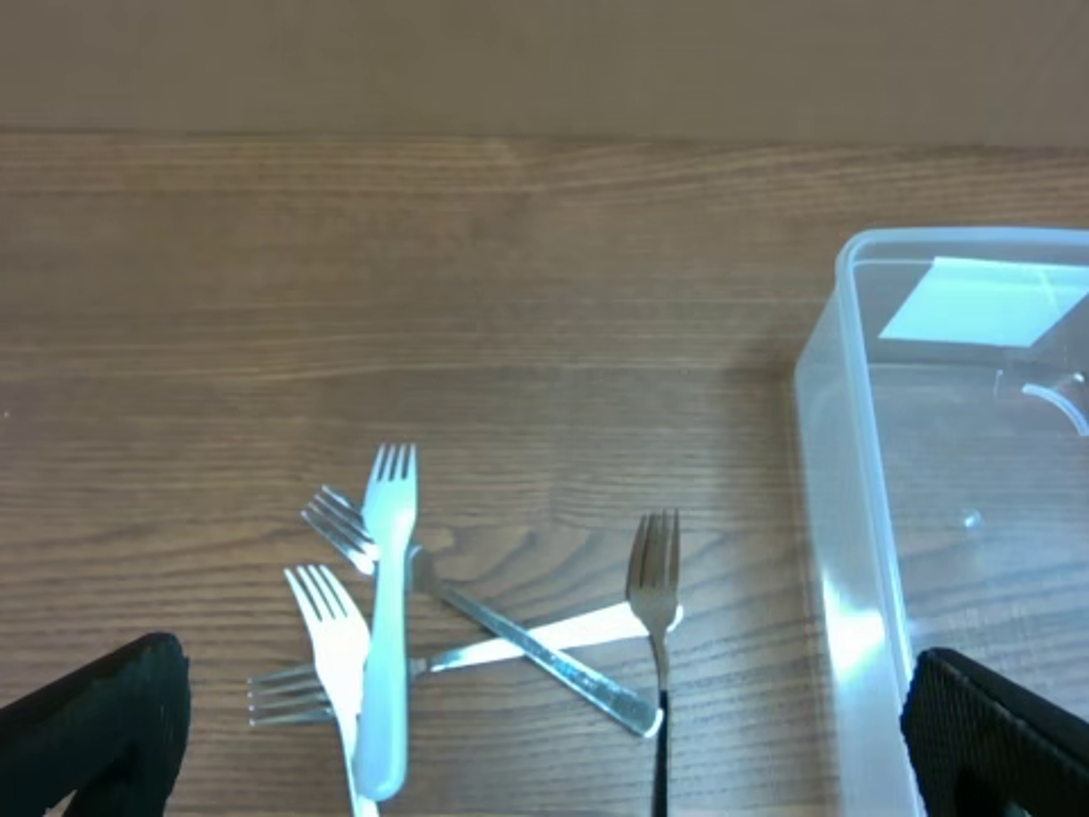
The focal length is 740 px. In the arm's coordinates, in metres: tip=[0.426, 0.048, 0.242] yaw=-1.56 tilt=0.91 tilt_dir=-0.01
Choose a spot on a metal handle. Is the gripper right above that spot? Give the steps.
Metal handle: pixel (627, 706)
Going straight down, the gripper lands at: (532, 737)
Error right in the picture ≈ 0.042 m
Error up in the picture ≈ 0.014 m
Picture right, in the arm's axes = (cos(yaw), sin(yaw)) = (cos(-1.56), sin(-1.56)) = (0.011, -1.000)
Picture up, in the arm's axes = (-sin(yaw), cos(yaw)) = (1.000, 0.011)
Move = error right × picture right + error up × picture up = 0.042 × (0.011, -1.000) + 0.014 × (1.000, 0.011) = (0.014, -0.042) m
Goal = tip + move = (0.426, 0.048) + (0.014, -0.042) = (0.440, 0.006) m
Distance to move = √(0.014² + (-0.042)²) = 0.044 m
Lined up (within 0.02 m)? 0.044 ≥ 0.02, so no
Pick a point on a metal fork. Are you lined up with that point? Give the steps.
Metal fork: pixel (652, 586)
Going straight down, the gripper lands at: (532, 737)
Error right in the picture ≈ 0.056 m
Error up in the picture ≈ 0.066 m
Picture right, in the arm's axes = (cos(yaw), sin(yaw)) = (cos(-1.56), sin(-1.56)) = (0.011, -1.000)
Picture up, in the arm's axes = (-sin(yaw), cos(yaw)) = (1.000, 0.011)
Move = error right × picture right + error up × picture up = 0.056 × (0.011, -1.000) + 0.066 × (1.000, 0.011) = (0.067, -0.055) m
Goal = tip + move = (0.426, 0.048) + (0.067, -0.055) = (0.493, -0.007) m
Distance to move = √(0.067² + (-0.055)²) = 0.087 m
Lined up (within 0.02 m)? 0.087 ≥ 0.02, so no
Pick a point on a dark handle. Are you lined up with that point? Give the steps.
Dark handle: pixel (663, 745)
Going straight down, the gripper lands at: (532, 737)
Error right in the picture ≈ 0.057 m
Error up in the picture ≈ -0.003 m
Picture right, in the arm's axes = (cos(yaw), sin(yaw)) = (cos(-1.56), sin(-1.56)) = (0.011, -1.000)
Picture up, in the arm's axes = (-sin(yaw), cos(yaw)) = (1.000, 0.011)
Move = error right × picture right + error up × picture up = 0.057 × (0.011, -1.000) + (-0.003) × (1.000, 0.011) = (-0.002, -0.057) m
Goal = tip + move = (0.426, 0.048) + (-0.002, -0.057) = (0.424, -0.009) m
Distance to move = √((-0.002)² + (-0.057)²) = 0.057 m
Lined up (within 0.02 m)? 0.057 ≥ 0.02, so no
